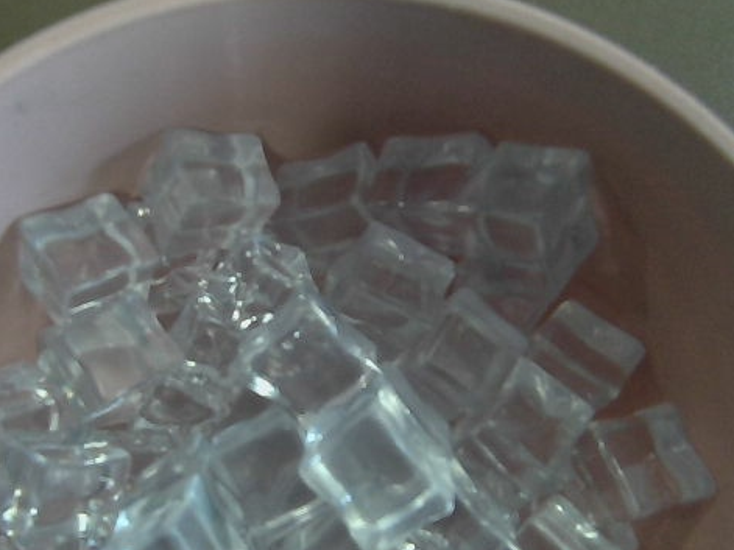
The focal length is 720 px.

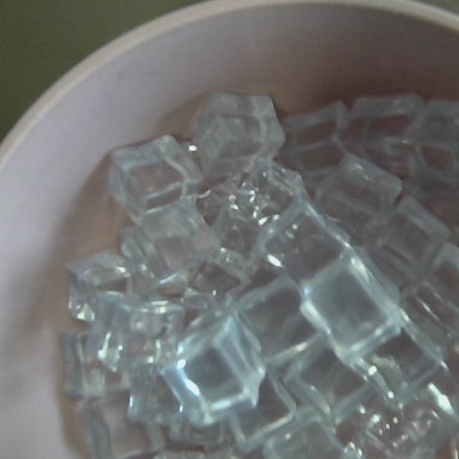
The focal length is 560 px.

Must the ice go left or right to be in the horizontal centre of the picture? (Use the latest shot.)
Right.
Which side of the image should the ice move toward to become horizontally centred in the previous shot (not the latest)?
Right.
